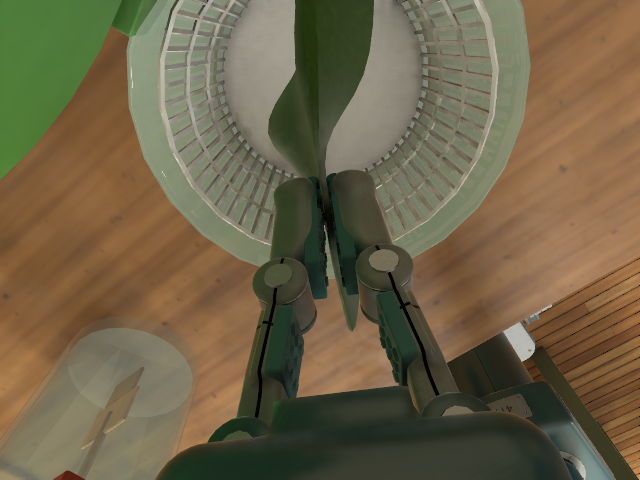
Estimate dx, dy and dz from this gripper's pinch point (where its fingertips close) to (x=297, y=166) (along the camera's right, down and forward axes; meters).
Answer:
(-0.010, -0.019, 0.025)

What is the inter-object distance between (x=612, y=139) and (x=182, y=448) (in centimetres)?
56.8

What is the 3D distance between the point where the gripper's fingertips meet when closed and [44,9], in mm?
118

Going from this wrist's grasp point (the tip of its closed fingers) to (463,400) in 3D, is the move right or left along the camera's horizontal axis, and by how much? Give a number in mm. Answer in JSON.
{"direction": "right", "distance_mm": 22}

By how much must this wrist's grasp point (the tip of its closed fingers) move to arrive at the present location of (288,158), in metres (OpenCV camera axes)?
(-0.013, -0.023, 0.030)

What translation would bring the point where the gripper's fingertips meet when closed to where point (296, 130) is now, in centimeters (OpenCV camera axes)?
(-1.0, -2.9, 1.5)

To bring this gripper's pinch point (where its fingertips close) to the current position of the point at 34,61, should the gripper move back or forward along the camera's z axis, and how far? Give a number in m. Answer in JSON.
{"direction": "forward", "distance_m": 0.029}

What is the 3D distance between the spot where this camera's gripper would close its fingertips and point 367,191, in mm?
14

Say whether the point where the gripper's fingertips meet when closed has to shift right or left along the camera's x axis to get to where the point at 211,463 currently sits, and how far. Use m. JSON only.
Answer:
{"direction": "left", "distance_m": 0.017}

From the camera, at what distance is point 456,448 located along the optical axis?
5.4cm

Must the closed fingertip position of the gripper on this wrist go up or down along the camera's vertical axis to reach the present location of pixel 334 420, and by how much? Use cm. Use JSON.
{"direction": "down", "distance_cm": 3.3}

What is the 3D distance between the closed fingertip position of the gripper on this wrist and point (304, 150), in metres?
0.03

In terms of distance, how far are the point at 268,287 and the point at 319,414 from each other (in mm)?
36

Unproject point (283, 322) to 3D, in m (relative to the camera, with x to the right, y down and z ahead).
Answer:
(-0.008, 0.017, 0.088)

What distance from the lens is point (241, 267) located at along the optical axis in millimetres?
408

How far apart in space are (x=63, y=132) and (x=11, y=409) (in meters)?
0.35

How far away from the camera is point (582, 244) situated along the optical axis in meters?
0.41

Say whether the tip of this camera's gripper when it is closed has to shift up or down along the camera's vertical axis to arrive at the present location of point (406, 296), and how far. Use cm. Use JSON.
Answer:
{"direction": "down", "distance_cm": 1.8}

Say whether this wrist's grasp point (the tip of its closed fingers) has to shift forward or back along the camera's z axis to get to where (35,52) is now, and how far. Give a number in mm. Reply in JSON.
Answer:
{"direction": "forward", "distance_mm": 27}

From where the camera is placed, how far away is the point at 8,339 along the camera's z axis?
0.44 m
